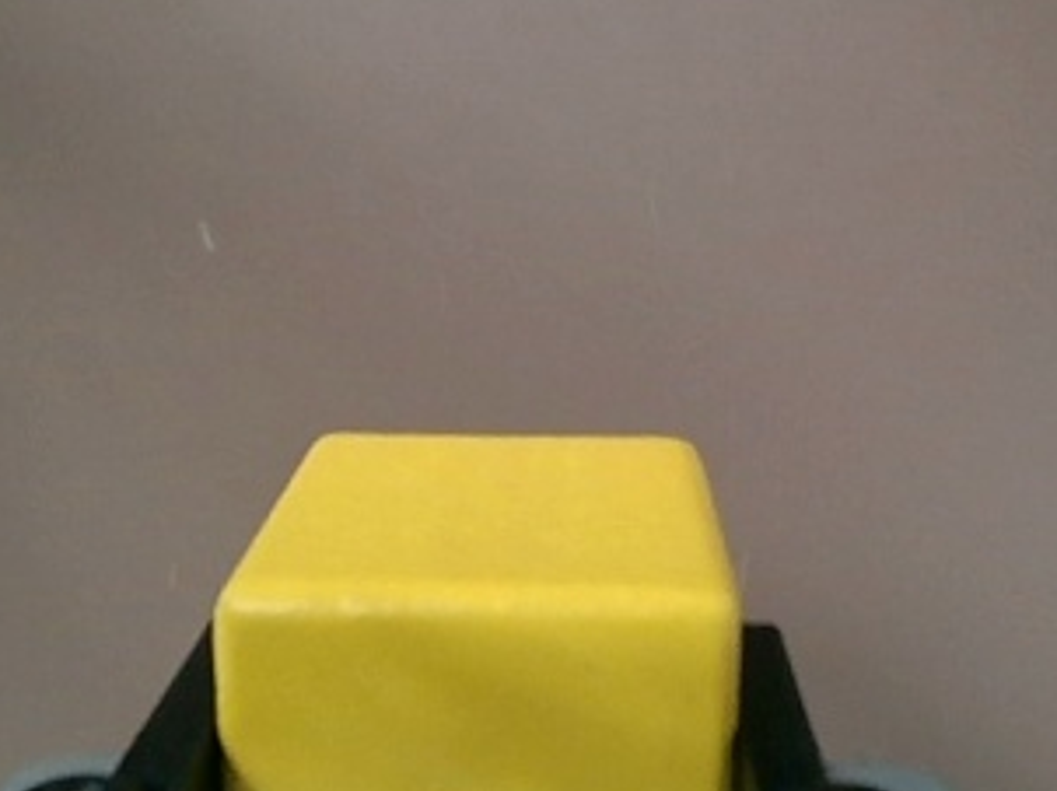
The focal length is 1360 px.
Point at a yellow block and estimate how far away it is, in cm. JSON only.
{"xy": [470, 635], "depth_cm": 12.6}
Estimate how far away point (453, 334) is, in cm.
56.7
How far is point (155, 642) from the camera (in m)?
0.58
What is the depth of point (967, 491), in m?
0.55
